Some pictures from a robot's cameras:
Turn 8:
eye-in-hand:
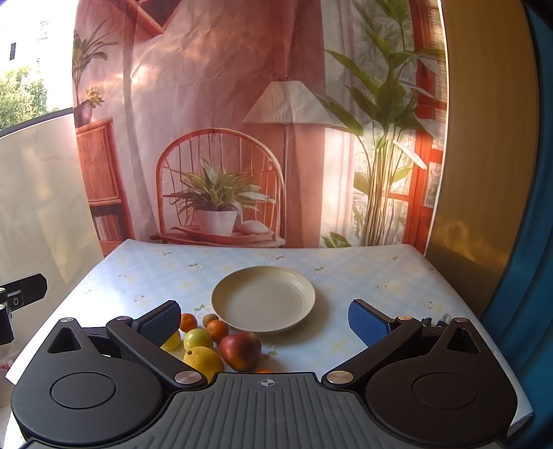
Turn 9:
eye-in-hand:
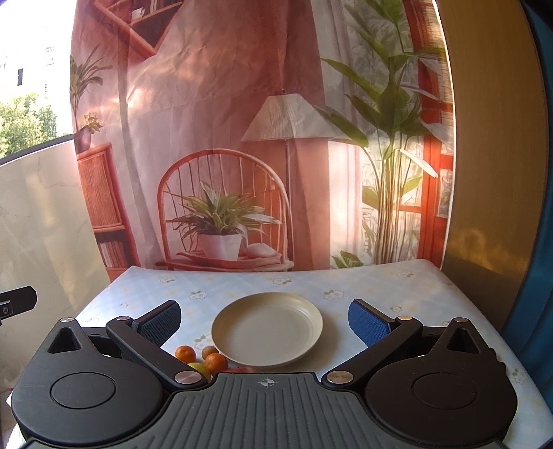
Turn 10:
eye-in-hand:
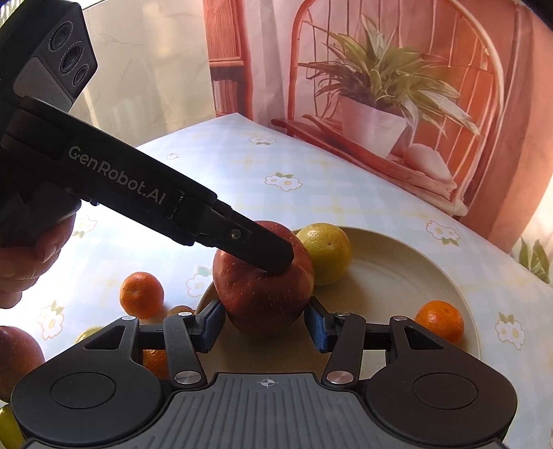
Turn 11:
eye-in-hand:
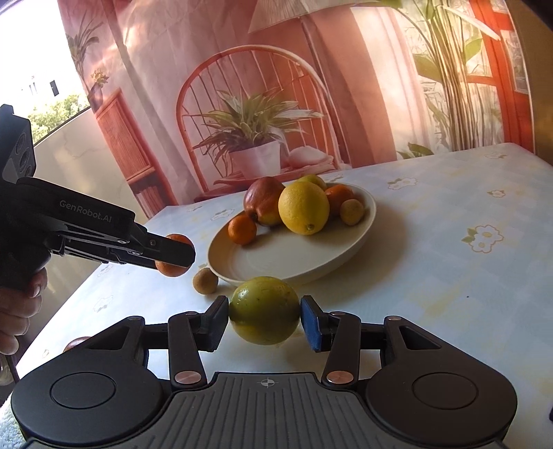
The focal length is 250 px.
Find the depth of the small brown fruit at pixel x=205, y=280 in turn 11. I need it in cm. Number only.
26.3
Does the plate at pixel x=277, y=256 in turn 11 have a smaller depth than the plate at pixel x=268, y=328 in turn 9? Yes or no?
Yes
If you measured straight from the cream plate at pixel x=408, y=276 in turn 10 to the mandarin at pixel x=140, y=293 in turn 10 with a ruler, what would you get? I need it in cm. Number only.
20.5
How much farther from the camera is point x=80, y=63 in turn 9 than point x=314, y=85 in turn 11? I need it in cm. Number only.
9.7
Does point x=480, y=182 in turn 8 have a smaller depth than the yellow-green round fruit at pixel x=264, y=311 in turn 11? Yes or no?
No
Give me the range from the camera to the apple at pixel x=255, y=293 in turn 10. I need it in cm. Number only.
11.3
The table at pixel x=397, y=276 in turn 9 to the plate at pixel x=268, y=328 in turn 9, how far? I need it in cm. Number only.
34.4
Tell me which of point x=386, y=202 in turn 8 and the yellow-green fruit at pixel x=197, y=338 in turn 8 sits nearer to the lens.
yellow-green fruit at pixel x=197, y=338 in turn 8
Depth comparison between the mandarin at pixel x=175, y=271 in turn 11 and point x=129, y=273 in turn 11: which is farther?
point x=129, y=273 in turn 11
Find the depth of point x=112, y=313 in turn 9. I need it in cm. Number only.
52.6
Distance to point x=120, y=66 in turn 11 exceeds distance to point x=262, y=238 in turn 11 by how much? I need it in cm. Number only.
22.0
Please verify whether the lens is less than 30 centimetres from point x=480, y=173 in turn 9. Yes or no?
No
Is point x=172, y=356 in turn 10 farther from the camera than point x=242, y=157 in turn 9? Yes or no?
No
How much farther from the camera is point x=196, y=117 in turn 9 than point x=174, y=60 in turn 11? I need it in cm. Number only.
12.2
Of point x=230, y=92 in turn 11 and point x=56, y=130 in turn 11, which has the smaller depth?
point x=230, y=92 in turn 11
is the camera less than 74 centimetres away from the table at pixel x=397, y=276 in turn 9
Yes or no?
Yes
